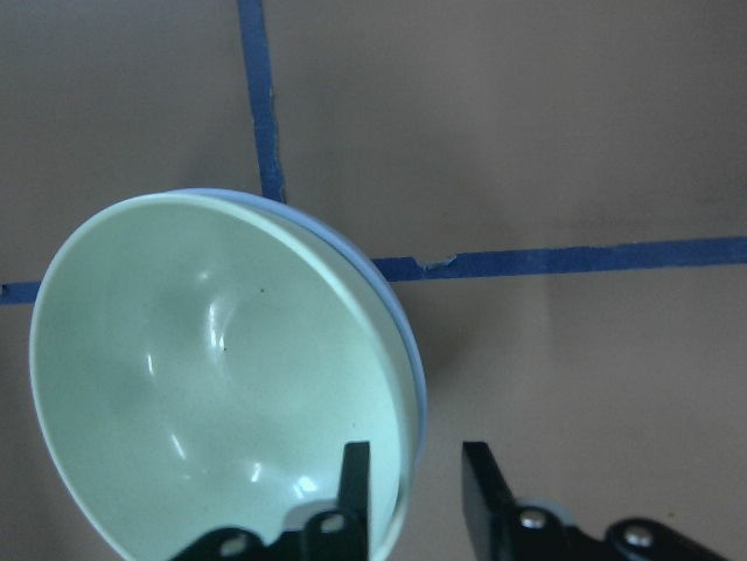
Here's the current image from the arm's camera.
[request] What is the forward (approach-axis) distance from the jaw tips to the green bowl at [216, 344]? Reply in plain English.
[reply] The axial distance from the jaws to the green bowl at [216, 344] is 66 mm.
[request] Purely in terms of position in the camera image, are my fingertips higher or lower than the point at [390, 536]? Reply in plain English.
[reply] The fingertips are higher in the camera image.
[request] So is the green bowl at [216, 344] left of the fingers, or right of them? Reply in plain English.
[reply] Relative to my fingers, the green bowl at [216, 344] is on my left.
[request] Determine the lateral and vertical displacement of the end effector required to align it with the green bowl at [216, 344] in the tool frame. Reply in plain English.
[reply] Aligning the claw with the green bowl at [216, 344] in the gripper's frame takes 78 mm to the left and 27 mm up.
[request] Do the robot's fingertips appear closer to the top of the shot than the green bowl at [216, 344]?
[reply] No.
